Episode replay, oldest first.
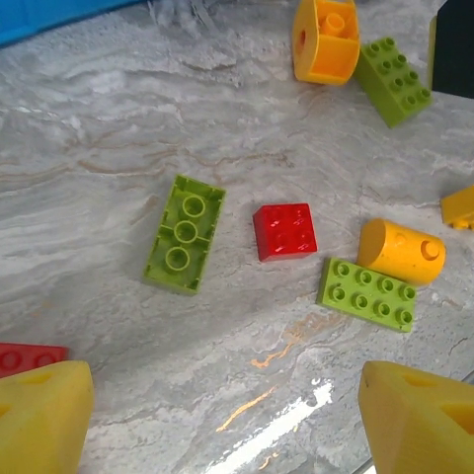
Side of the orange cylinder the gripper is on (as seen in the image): left
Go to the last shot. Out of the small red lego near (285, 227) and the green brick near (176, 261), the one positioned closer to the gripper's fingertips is the green brick.
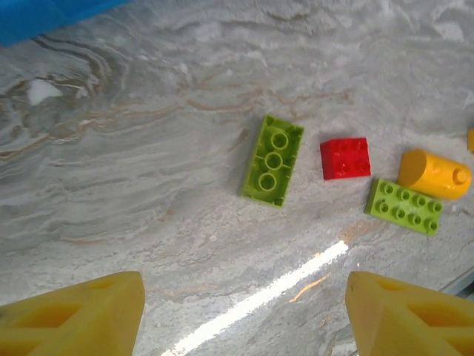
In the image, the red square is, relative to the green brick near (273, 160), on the right.
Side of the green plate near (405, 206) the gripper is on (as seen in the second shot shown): left
